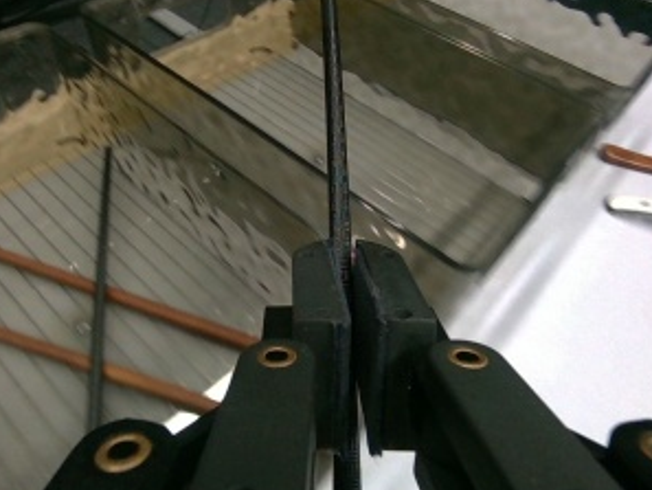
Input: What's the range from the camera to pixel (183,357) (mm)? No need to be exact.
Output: Roughly 221 mm.
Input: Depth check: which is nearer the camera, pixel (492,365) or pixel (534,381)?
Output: Pixel (492,365).
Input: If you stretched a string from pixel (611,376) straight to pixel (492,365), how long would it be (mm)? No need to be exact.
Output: Roughly 224 mm.
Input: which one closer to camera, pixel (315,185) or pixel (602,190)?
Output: Pixel (315,185).
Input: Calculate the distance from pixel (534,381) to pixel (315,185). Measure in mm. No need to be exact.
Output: Roughly 148 mm.
